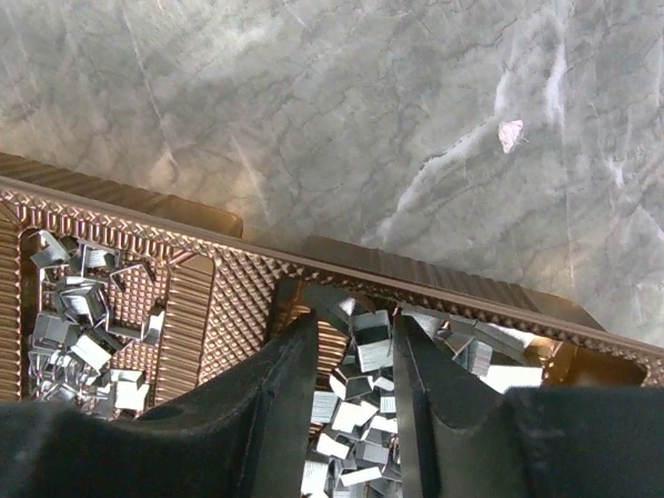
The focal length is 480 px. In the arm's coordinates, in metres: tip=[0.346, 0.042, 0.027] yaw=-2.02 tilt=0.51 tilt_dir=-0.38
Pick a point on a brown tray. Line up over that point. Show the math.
Brown tray: at (220, 314)
Where the gripper would land: (358, 312)
Gap right in the image: about -0.046 m
Gap up in the image: about -0.001 m
Image right, in the arm's axes = (cos(yaw), sin(yaw)) = (cos(-2.02), sin(-2.02)) = (-0.434, -0.901)
Image up, in the arm's axes = (-sin(yaw), cos(yaw)) = (0.901, -0.434)
Move = gap right * image right + gap up * image up = -0.046 * (-0.434, -0.901) + (-0.001) * (0.901, -0.434) = (0.019, 0.042) m
Target = tip + move = (0.346, 0.042) + (0.019, 0.042) = (0.365, 0.084) m
Length of the move = sqrt(0.019^2 + 0.042^2) = 0.046 m
Lined up to begin with (within 0.02 m)? 0.046 >= 0.02, so no
